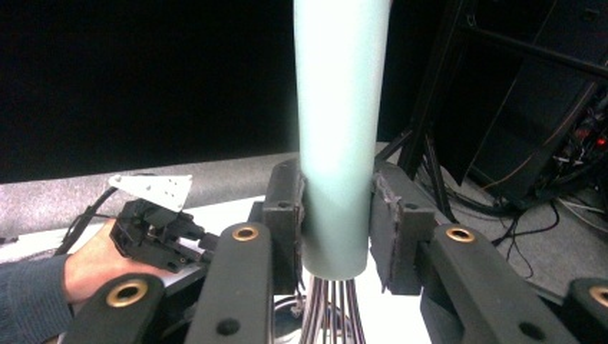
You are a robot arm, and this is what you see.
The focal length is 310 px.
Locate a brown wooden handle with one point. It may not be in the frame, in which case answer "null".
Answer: null
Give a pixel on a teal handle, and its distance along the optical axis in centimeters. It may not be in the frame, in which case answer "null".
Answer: [337, 144], 8.7 cm
